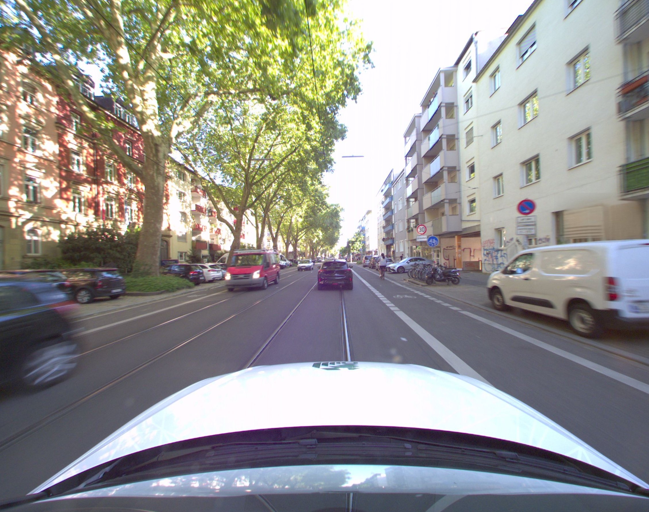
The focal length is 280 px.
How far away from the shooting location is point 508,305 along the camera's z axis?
7704 millimetres

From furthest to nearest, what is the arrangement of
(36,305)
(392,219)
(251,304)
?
1. (392,219)
2. (251,304)
3. (36,305)

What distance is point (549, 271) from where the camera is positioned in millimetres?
6008

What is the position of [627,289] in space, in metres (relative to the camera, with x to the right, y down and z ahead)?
(5.14, 0.57, 4.60)

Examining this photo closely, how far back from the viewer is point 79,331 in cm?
398

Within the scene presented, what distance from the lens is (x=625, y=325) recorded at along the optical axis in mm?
4546

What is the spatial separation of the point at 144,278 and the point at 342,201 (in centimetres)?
5928

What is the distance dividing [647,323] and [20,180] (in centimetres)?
3035

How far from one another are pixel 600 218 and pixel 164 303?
1839 cm

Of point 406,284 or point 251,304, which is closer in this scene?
point 251,304

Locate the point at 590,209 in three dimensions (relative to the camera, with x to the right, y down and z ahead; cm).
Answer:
(1142, -195, 1167)

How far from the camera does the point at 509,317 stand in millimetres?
7029

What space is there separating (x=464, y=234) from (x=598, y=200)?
43.2ft

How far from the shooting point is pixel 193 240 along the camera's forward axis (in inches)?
1729

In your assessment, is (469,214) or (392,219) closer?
(469,214)

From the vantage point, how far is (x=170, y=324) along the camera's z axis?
6.84 meters

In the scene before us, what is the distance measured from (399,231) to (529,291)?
41.7m

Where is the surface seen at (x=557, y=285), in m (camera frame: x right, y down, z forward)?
(4.88, 0.62, 5.69)

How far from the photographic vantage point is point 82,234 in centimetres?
2391

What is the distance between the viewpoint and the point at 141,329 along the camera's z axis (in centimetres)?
640

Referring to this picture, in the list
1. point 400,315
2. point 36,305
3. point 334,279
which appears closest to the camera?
point 36,305

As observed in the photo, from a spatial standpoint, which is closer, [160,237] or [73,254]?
[160,237]

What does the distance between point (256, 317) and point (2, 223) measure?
21.2 m
